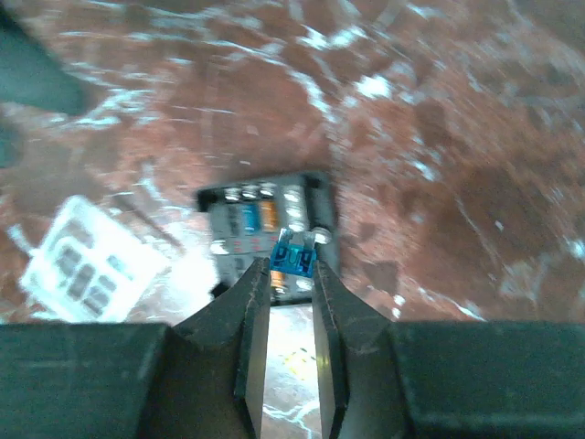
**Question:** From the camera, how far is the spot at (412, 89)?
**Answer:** 9.3 inches

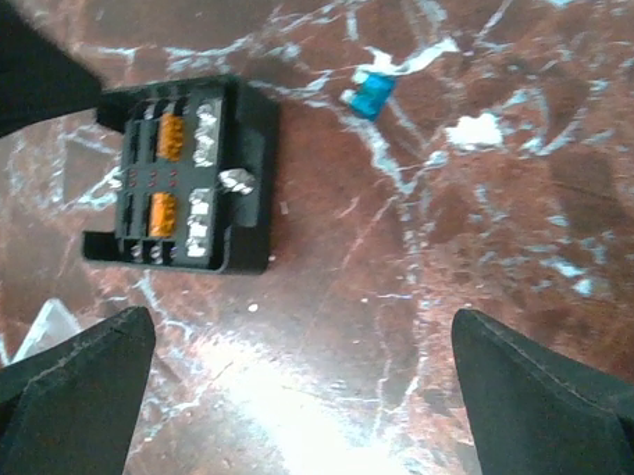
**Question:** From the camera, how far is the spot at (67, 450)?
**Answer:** 3.7 inches

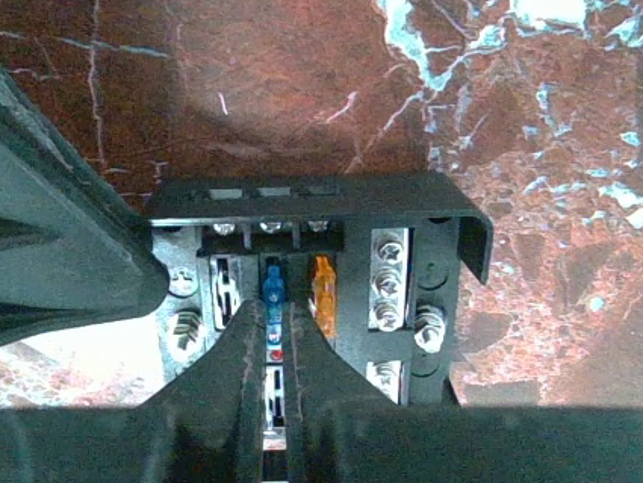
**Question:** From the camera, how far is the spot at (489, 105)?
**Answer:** 6.4 inches

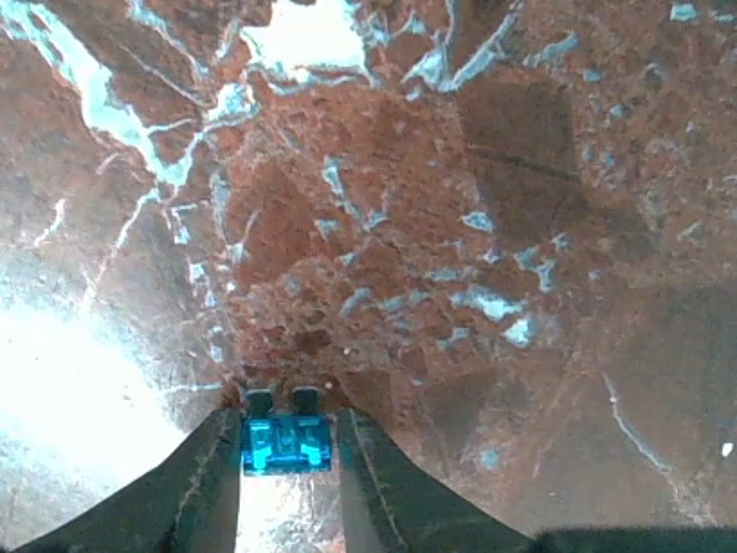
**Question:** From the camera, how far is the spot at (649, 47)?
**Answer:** 5.3 inches

